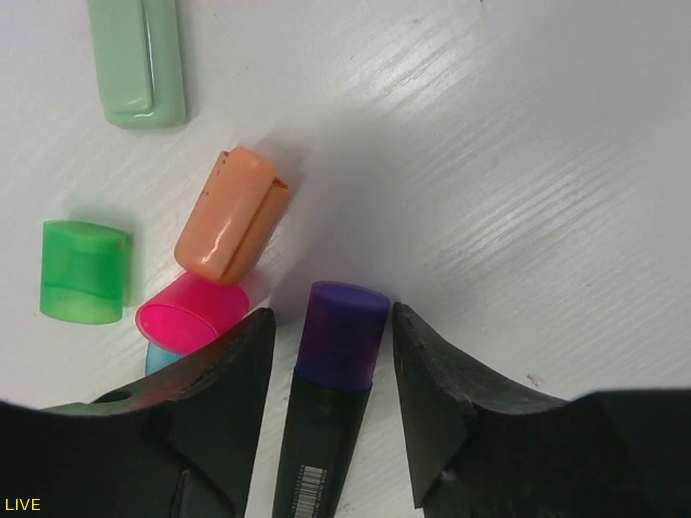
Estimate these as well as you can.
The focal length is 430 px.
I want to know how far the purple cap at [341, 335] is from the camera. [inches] 5.4 inches
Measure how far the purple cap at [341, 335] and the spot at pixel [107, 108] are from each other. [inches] 3.8 inches
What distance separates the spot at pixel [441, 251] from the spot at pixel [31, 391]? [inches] 6.4 inches
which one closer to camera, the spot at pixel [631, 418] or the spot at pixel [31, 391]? The spot at pixel [631, 418]
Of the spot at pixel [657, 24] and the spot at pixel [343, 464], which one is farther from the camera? The spot at pixel [343, 464]
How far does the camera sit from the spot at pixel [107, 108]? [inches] 4.8 inches
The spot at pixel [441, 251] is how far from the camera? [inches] 5.6 inches
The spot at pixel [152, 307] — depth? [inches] 4.8 inches
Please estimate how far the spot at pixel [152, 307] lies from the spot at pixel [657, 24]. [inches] 6.5 inches
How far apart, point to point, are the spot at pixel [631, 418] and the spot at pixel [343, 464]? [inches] 5.4 inches
